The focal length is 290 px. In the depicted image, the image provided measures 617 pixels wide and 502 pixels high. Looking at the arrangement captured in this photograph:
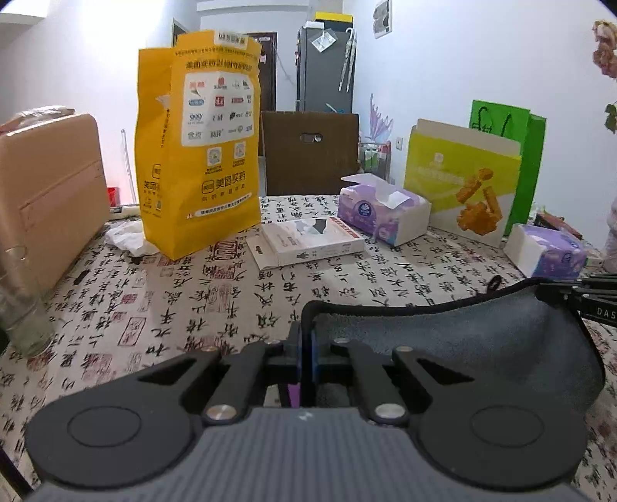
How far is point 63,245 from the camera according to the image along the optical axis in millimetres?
318

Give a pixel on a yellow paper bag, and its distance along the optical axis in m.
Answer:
[201,143], 0.320 m

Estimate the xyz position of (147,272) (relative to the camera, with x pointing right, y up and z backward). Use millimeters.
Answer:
(-222, -20, -359)

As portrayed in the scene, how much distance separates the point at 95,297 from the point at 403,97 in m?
2.010

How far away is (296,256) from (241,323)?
130 mm

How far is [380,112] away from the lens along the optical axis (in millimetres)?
2100

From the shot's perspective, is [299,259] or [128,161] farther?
[128,161]

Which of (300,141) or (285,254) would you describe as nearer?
(285,254)

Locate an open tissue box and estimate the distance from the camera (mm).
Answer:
(382, 212), 431 mm

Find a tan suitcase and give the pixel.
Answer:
(46, 193)

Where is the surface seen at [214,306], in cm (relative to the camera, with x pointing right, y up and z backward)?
(-10.3, -5.5, -31.0)

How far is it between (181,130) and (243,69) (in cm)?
11.9

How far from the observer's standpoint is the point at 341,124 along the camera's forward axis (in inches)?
42.55

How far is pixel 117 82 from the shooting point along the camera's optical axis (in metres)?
1.811

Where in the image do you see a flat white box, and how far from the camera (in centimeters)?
(305, 241), 40.0 centimeters

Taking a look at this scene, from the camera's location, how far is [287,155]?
1.120 meters

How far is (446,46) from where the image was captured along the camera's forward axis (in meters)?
1.060

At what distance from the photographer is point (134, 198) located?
2.460 metres

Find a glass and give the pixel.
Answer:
(19,301)

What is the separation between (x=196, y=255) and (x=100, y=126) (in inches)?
104.86

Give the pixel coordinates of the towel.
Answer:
(455, 348)

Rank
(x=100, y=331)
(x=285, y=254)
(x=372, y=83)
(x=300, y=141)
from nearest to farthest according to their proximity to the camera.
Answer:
(x=100, y=331), (x=285, y=254), (x=300, y=141), (x=372, y=83)

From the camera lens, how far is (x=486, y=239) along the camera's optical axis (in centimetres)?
46.2
